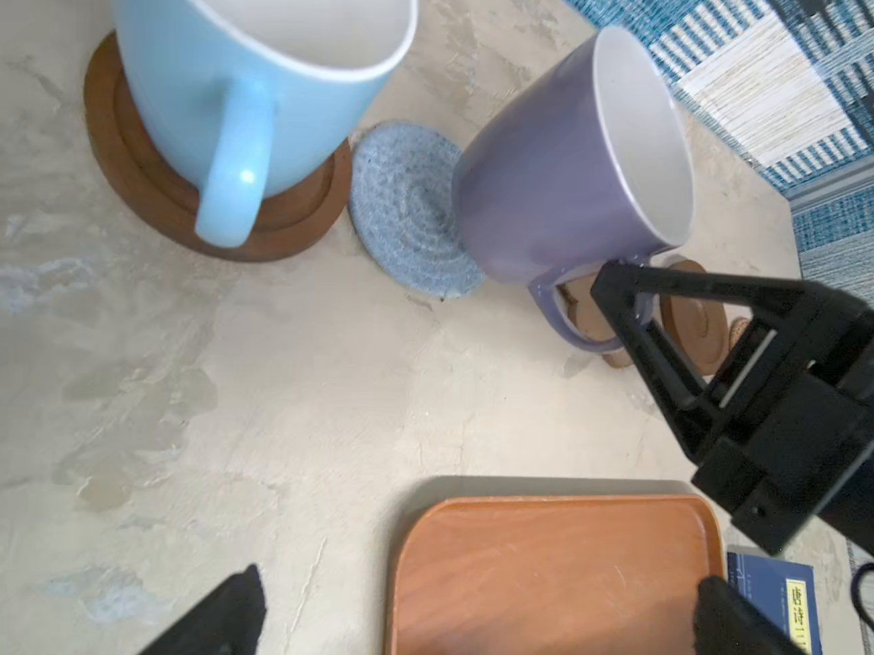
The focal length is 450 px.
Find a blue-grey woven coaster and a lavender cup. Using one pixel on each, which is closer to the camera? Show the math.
Blue-grey woven coaster: pixel (408, 206), depth ≈ 26.3 cm
Lavender cup: pixel (561, 165), depth ≈ 17.2 cm
Compare the depths: 17.2 < 26.3
Closer: lavender cup
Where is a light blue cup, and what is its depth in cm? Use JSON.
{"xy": [247, 61], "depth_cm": 11.6}
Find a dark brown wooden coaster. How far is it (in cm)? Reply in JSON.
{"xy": [150, 186], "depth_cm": 18.3}
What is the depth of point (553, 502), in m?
0.281
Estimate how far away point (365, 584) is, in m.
0.214
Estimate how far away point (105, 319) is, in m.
0.175
